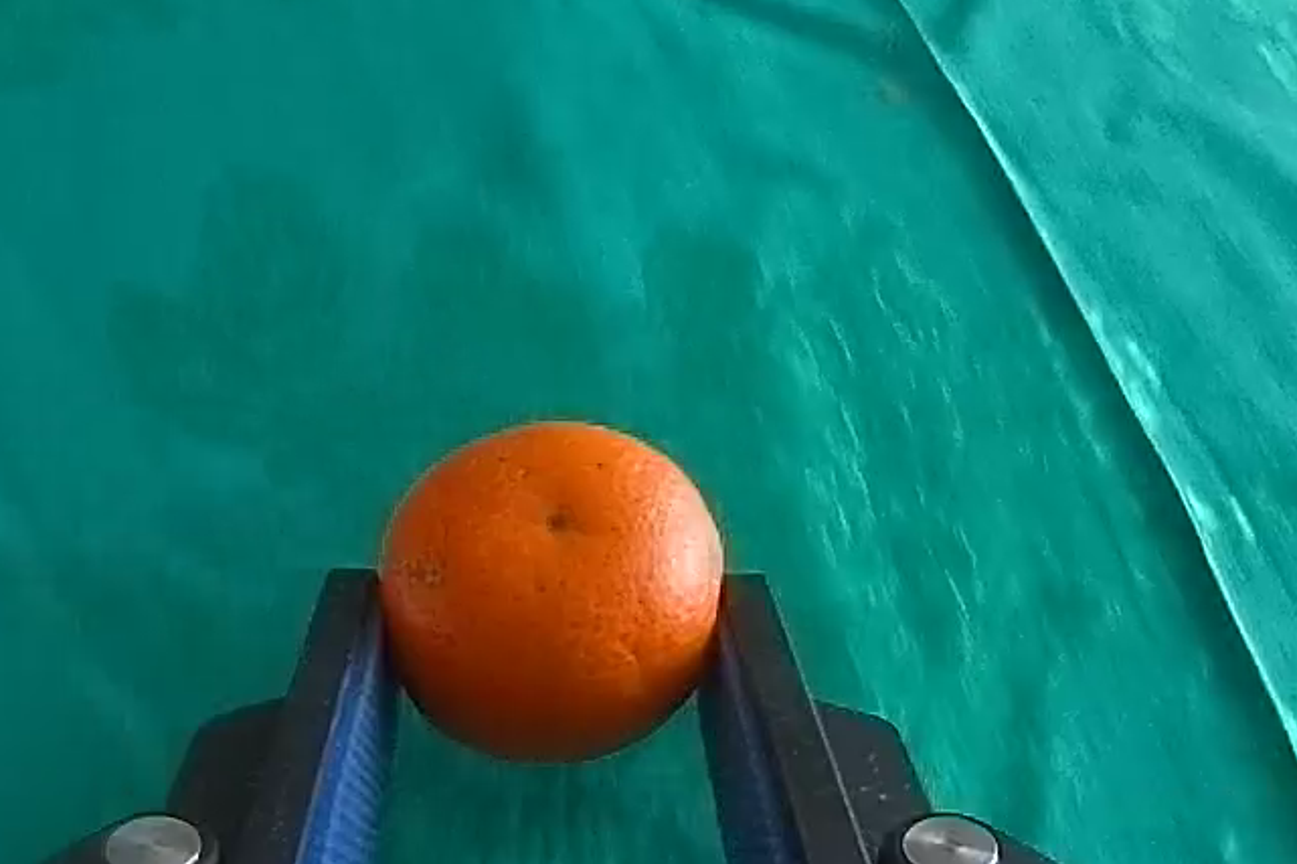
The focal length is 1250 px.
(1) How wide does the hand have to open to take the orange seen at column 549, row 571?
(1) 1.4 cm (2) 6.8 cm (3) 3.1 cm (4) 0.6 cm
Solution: 3
